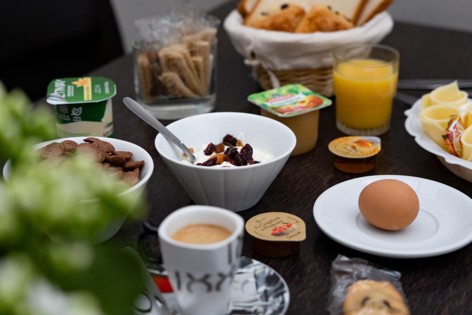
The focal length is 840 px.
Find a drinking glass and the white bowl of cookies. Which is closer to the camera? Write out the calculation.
Drinking glass: pixel (365, 88), depth ≈ 94.5 cm
White bowl of cookies: pixel (109, 161), depth ≈ 79.0 cm
Comparison: 79.0 < 94.5
Answer: white bowl of cookies
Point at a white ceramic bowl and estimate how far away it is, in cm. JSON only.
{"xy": [118, 147], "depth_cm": 81.9}
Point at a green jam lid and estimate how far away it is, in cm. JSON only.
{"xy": [289, 100], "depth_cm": 92.1}
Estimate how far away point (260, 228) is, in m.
0.759
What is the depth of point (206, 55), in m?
0.977
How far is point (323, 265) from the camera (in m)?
0.742
